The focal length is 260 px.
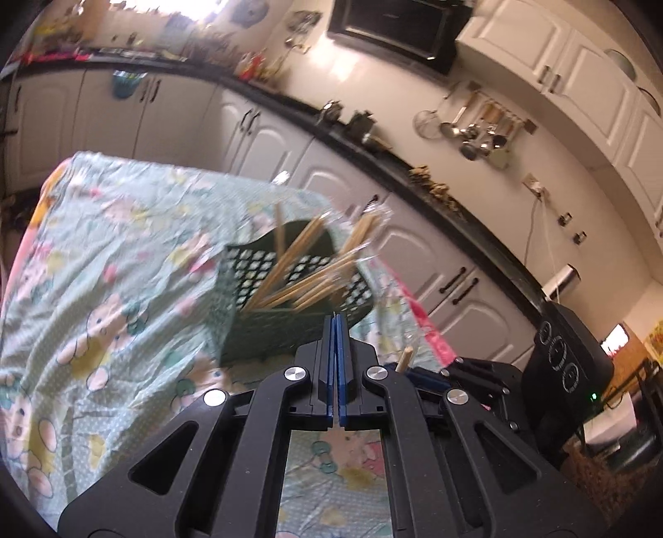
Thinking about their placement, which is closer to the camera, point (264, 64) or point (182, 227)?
point (182, 227)

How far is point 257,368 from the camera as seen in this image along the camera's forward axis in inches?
11.03

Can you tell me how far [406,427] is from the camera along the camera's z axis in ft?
0.181

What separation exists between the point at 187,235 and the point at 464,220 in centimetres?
116.0

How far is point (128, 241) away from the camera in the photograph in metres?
0.292

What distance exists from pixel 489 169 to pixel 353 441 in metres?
1.347

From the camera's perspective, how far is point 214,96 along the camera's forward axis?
45.75 inches

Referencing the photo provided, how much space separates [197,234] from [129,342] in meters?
0.226

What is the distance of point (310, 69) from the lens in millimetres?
1403

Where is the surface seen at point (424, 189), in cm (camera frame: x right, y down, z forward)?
(44.1, -34.9, 111.2)

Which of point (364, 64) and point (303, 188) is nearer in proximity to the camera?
point (303, 188)

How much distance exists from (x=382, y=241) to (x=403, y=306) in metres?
0.395

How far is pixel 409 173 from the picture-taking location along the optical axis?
123.7 cm

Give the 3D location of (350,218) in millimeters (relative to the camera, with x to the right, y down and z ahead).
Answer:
(73, -170, 953)

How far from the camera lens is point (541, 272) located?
105.0cm

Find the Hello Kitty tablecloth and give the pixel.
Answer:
(104, 269)

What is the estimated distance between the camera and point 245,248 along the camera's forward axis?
0.826 ft

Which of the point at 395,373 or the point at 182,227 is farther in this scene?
the point at 182,227
